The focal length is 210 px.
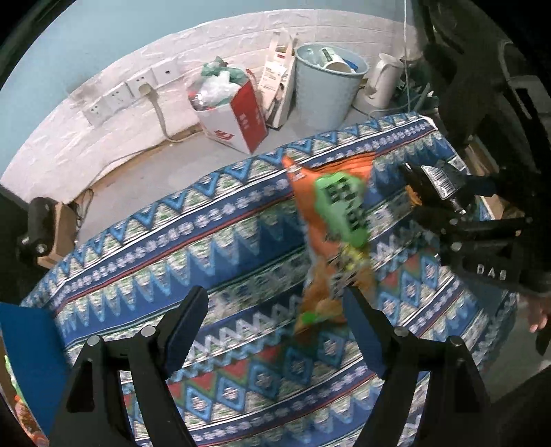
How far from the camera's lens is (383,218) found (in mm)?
215

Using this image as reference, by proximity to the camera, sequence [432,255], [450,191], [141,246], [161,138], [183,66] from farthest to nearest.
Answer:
[161,138], [183,66], [432,255], [141,246], [450,191]

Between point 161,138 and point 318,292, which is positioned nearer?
point 318,292

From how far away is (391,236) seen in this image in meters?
0.210

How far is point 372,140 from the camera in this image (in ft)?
0.726

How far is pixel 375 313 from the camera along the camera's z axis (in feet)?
0.266

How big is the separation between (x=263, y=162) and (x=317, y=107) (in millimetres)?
568

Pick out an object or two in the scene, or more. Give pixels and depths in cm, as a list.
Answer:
- blurred orange bag (334, 241): 14.7 cm

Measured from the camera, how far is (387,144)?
0.225 m

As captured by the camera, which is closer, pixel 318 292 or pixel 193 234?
pixel 318 292

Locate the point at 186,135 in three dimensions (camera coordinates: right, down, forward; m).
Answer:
(-0.335, -0.368, 0.699)

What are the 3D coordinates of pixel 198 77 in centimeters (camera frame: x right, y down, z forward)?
(-21.1, -43.3, 45.0)

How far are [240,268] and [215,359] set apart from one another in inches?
3.69

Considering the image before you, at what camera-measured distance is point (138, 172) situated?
0.663 m

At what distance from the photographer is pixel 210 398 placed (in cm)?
15.3

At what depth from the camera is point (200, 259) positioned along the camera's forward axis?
0.631ft

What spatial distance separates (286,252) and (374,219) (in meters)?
0.105

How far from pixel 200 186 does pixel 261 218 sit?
6.9cm
